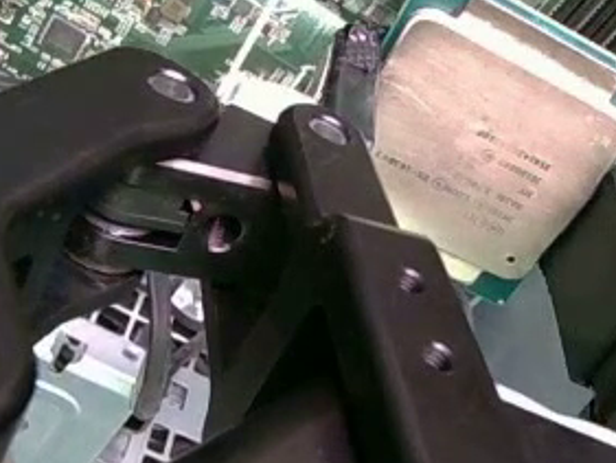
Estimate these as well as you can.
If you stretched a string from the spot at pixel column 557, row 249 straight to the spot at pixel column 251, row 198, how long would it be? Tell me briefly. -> Around 7 cm, point to point.
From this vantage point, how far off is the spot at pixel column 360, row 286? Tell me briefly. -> 8 cm, roughly.
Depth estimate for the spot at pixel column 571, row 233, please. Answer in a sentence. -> The camera is 15 cm from the spot at pixel column 571, row 233.
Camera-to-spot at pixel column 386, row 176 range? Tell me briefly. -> Maybe 15 cm.
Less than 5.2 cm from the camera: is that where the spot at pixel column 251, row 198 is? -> no
